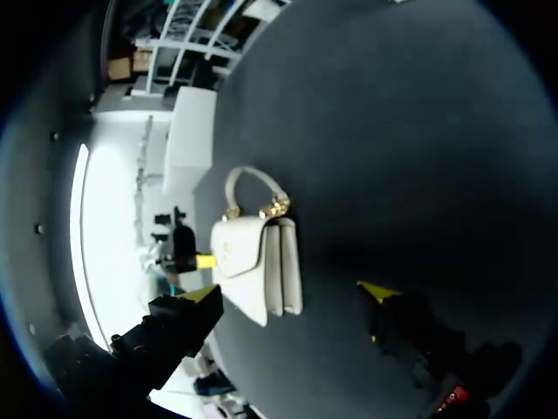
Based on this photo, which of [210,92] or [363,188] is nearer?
[363,188]

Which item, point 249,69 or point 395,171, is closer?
point 395,171

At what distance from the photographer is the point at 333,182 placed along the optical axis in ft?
0.607

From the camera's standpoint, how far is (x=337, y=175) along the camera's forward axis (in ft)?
0.592

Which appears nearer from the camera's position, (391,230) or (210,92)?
(391,230)

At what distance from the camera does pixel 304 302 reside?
0.222 m

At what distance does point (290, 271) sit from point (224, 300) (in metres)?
0.360

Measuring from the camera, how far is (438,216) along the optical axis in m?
0.106

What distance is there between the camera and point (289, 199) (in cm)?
23.6

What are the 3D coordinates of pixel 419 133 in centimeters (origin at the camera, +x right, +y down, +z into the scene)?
(10.7, -6.7, 11.1)

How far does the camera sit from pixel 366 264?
0.516 ft

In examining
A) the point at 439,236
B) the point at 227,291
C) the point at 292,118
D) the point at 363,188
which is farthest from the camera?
the point at 227,291

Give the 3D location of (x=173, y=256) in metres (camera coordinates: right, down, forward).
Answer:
(-0.267, 0.092, 0.364)

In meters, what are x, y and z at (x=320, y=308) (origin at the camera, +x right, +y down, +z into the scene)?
(0.039, 0.110, 0.200)

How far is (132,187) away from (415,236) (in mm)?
3129

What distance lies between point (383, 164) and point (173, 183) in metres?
0.671

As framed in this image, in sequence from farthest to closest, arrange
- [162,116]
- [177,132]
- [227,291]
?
[162,116], [177,132], [227,291]

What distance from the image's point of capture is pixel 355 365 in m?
0.154

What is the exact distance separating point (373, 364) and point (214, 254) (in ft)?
1.039

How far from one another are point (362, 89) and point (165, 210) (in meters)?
2.892

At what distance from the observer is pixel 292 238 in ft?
0.726

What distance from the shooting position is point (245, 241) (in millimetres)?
222

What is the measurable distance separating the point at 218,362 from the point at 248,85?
1226mm
